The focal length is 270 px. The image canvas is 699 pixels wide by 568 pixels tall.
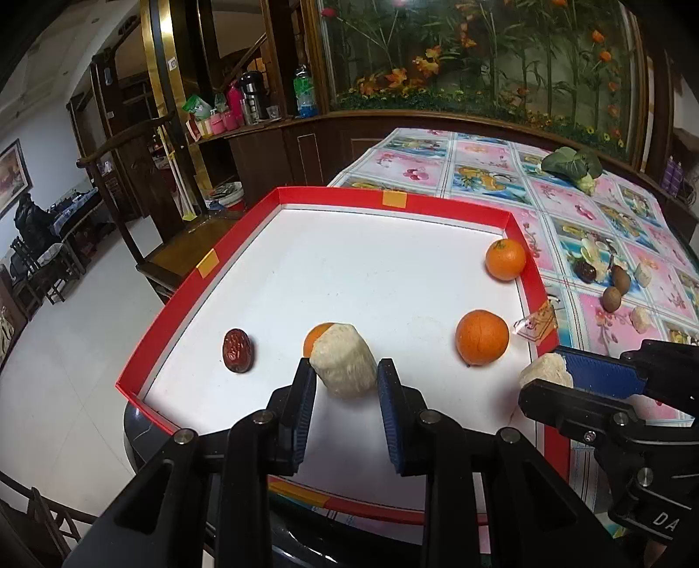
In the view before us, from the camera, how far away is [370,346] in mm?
165

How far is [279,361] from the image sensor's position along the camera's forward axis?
161 millimetres

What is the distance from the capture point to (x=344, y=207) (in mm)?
282

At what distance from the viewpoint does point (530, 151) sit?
44.7 cm

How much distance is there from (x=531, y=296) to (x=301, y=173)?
4.883ft

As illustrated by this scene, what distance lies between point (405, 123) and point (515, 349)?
1.306 m

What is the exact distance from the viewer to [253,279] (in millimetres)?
217

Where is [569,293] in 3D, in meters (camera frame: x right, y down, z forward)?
(0.204, -0.002, 0.185)

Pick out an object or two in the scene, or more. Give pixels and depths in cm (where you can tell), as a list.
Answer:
- pale ridged chunk (344,365): 10.8 cm
- red-rimmed tray (184,289): 18.0 cm
- leafy green vegetable (570,164)
- counter (494,153): 45.5 cm

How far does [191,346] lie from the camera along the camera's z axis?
0.172 metres

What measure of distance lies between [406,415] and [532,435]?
0.329 feet

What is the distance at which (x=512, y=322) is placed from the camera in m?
0.169

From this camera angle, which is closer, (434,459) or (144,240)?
(434,459)

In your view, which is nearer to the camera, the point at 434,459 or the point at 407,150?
the point at 434,459

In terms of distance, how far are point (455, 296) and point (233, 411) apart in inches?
6.70

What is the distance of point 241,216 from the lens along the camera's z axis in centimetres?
96.2

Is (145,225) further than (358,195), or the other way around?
(145,225)

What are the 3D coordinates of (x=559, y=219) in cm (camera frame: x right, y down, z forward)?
(28.8, -10.4, 27.0)
